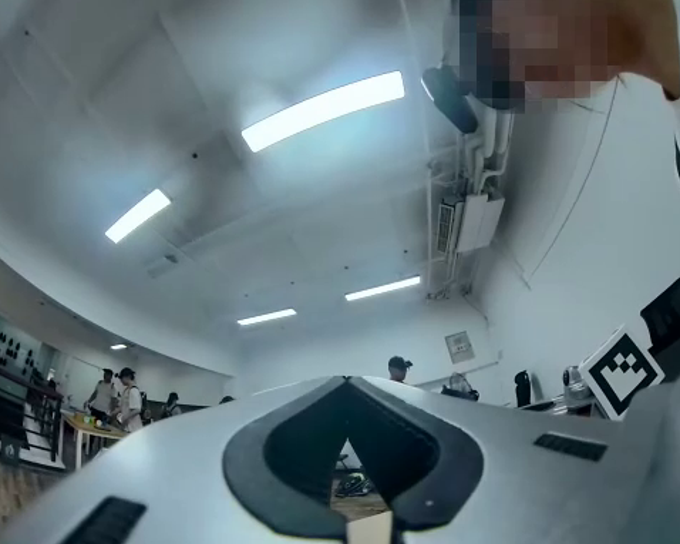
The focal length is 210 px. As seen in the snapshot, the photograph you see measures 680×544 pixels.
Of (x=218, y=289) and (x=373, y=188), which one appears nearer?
(x=373, y=188)

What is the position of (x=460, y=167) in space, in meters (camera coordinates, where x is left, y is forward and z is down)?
(-1.357, 2.074, -1.196)

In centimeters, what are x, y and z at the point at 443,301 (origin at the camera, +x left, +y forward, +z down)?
(-223.8, 432.7, 64.3)

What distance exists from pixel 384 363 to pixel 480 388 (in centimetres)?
193.6

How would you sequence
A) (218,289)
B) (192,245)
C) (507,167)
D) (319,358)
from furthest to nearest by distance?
(319,358)
(218,289)
(192,245)
(507,167)

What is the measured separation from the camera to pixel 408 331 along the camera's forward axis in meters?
4.23

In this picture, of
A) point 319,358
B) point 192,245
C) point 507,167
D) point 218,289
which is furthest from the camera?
point 319,358

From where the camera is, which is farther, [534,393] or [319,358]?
[319,358]

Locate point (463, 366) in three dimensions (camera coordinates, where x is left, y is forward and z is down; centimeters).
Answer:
(-236.8, 358.0, 185.4)

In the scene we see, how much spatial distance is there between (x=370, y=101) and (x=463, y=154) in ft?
4.43

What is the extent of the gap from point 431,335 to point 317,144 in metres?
3.94

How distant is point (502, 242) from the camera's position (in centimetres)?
264.6

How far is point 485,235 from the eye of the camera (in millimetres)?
2533

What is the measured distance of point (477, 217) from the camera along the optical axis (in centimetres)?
224.1

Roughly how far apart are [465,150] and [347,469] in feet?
17.35

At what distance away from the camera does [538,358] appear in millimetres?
2142

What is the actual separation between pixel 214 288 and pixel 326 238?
2.52 meters

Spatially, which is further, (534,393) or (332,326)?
(332,326)

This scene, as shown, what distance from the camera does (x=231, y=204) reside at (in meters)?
2.67

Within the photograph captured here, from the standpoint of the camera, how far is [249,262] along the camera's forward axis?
3.46m

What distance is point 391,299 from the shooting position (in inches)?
181.22

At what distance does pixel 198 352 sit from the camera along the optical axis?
3.99 m

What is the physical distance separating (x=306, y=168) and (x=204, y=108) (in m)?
1.33
